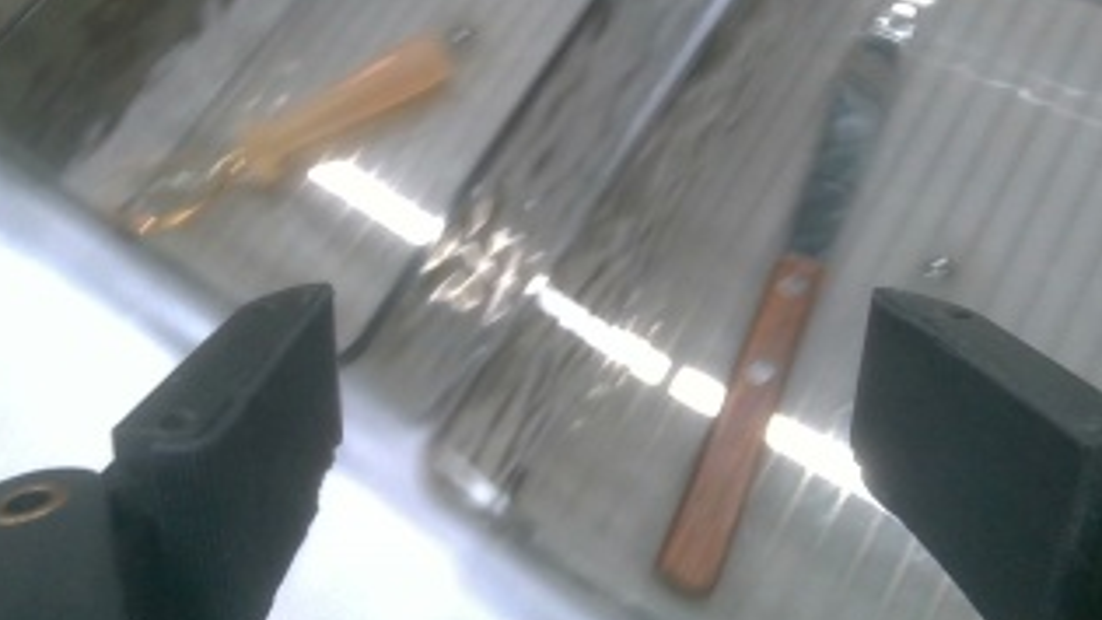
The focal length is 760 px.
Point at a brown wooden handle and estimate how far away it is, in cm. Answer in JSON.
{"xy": [701, 530], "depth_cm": 21.0}
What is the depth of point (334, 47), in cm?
29.2
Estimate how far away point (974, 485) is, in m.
0.078
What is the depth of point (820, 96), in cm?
25.2
